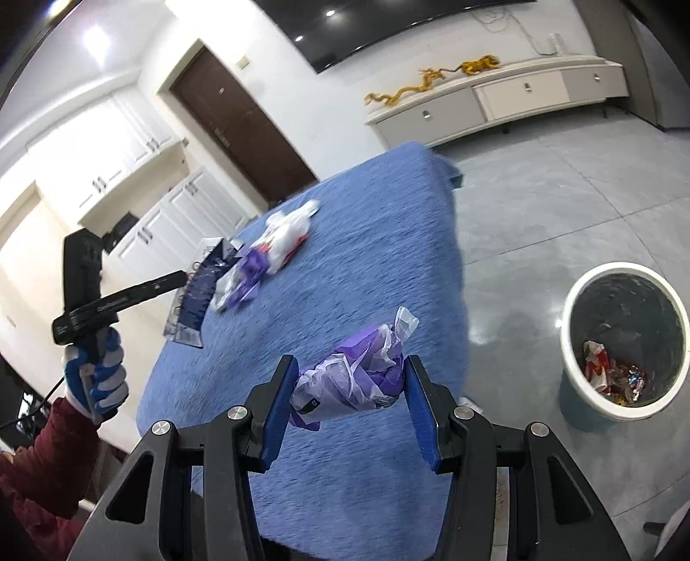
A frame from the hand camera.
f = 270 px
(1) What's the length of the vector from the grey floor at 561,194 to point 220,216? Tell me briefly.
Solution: Approximately 272.7 cm.
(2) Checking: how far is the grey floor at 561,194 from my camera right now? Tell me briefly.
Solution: Roughly 70.9 cm.
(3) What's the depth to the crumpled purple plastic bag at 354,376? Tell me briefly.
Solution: Close to 10.2 cm.
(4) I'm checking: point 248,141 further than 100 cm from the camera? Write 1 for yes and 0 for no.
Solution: 1
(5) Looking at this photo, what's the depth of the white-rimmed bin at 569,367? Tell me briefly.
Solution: Around 24.2 cm.
